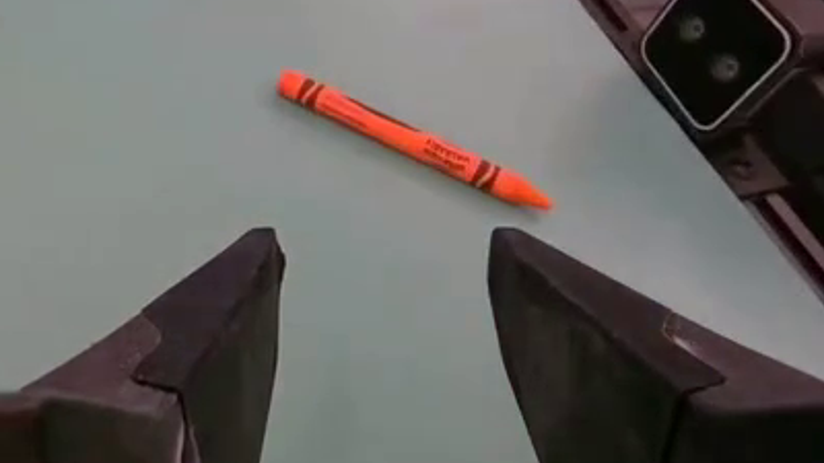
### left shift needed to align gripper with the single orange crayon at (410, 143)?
nope

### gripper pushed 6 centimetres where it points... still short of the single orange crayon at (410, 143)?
yep

